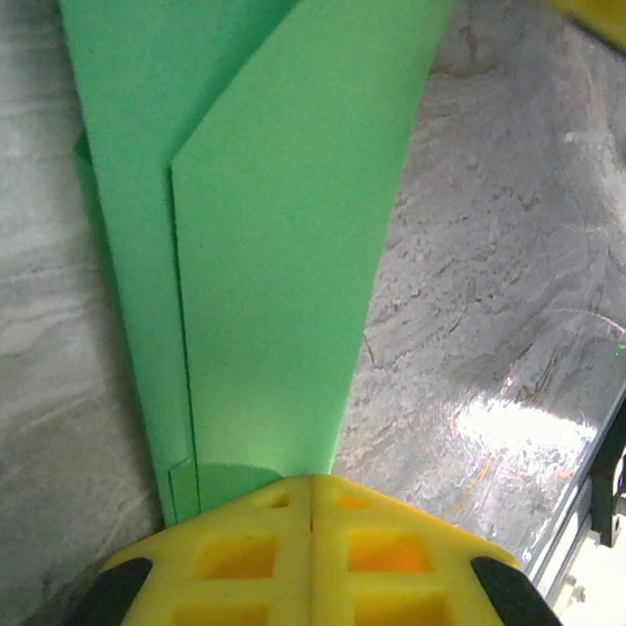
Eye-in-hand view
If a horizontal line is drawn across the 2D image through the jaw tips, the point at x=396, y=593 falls below it.
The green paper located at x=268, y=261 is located 4.7 centimeters from the end effector's fingertips.
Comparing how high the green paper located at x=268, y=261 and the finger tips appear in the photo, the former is higher.
